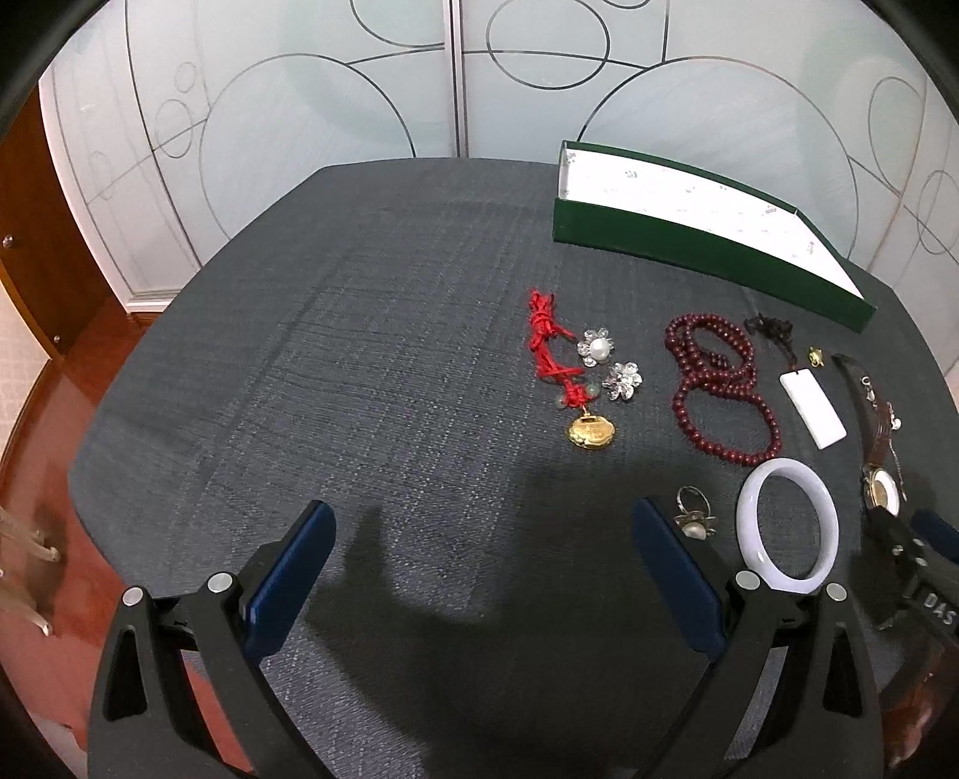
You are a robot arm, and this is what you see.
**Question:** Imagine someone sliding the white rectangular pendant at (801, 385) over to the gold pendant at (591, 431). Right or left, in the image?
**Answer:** left

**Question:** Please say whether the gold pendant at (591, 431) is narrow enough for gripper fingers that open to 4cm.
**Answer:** yes

